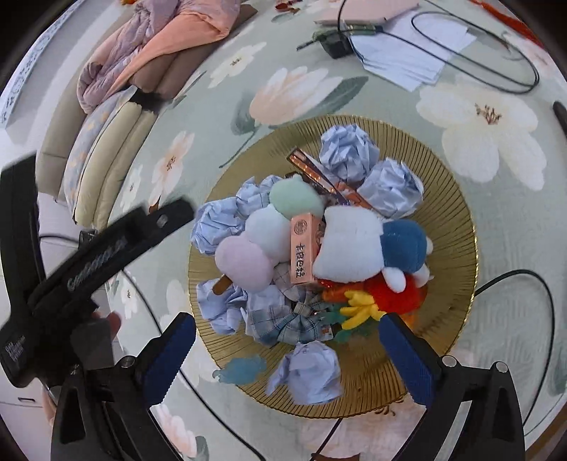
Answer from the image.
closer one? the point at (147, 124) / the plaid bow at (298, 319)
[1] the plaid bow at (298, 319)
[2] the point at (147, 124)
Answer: 1
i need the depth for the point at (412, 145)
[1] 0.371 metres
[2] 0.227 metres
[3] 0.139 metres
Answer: 3
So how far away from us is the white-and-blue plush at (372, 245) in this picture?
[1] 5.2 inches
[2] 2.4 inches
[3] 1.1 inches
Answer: 1
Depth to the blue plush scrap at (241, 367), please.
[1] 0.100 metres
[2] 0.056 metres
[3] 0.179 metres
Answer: 3
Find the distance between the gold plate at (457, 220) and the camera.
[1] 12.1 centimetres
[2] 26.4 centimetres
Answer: 1
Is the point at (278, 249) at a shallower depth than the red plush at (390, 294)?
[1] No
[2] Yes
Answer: 1
